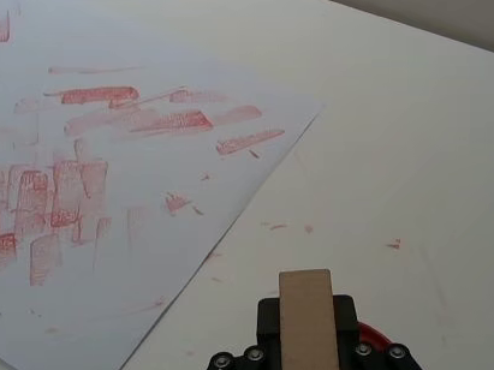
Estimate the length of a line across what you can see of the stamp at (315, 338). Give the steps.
Real size ~ 1.8 cm
Edge pixels: (280, 340), (337, 338)
Size in the image = sqrt((337 - 280)**2 + (340 - 338)**2) = 57 px
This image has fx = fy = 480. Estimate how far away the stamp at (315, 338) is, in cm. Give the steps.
Distance from the camera = focal length * real size / size in the image = 480 * 1.8 / 57 = 15.2 cm
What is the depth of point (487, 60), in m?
0.37
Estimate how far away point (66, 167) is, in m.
0.24
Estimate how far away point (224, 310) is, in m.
0.20
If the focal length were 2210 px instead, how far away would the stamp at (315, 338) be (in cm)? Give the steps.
Distance from the camera = focal length * real size / size in the image = 2210 * 1.8 / 57 = 69.8 cm
